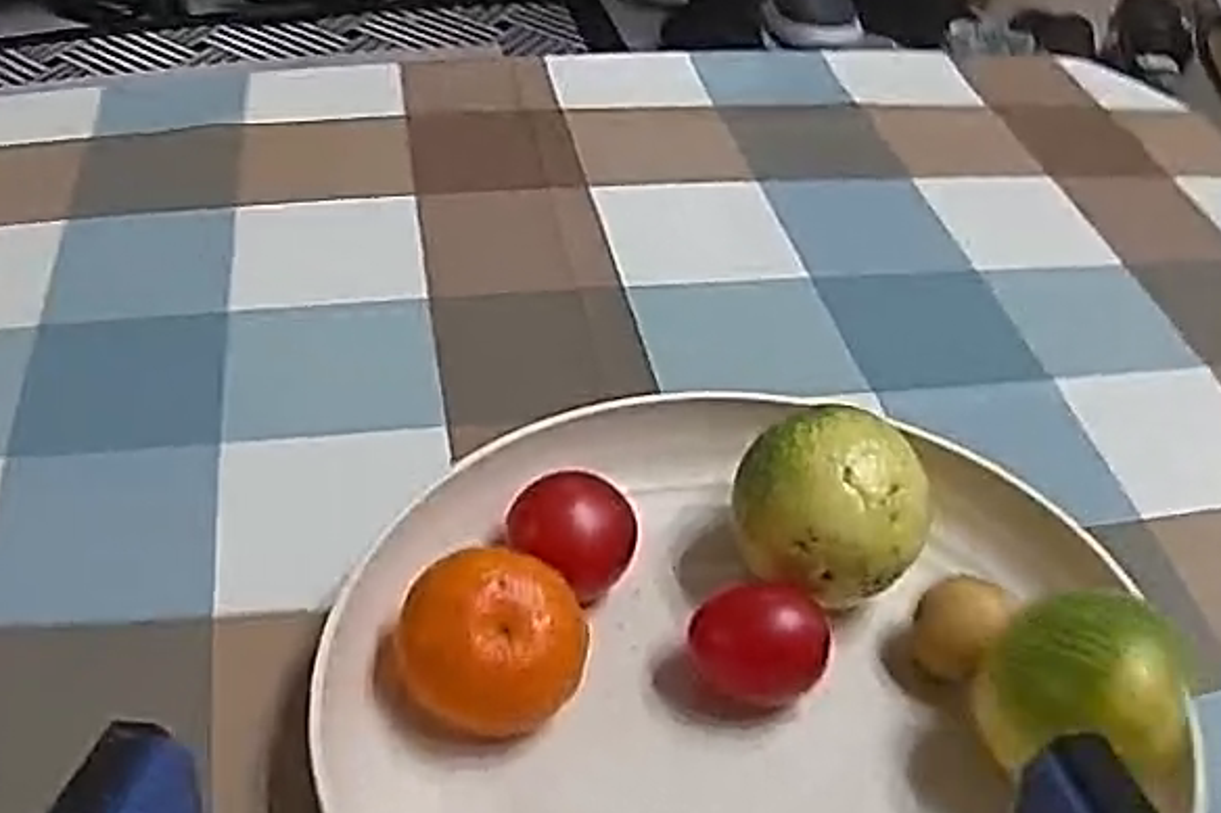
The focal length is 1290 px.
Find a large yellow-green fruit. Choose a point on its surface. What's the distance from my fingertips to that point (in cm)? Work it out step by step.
Where the fingertips would meet: pixel (605, 734), depth ~ 13.1 cm
Large yellow-green fruit: pixel (831, 502), depth ~ 32.3 cm
Ahead = object depth - fingertip depth = 32.3 - 13.1 = 19.2 cm
Right of the fingertips ~ 5.7 cm
Down from the fingertips ~ -0.8 cm
Distance = sqrt(ahead**2 + right**2 + down**2) = sqrt(19.2**2 + 5.7**2 + (-0.8)**2) = 20.0 cm
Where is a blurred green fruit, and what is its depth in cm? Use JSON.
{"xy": [1088, 682], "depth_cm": 27.7}
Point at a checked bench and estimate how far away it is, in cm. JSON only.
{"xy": [55, 423], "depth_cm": 39.9}
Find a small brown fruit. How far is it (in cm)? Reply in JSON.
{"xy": [962, 628], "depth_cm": 31.6}
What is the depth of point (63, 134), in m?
0.547
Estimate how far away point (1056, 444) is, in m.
0.423
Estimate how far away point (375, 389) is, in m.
0.423
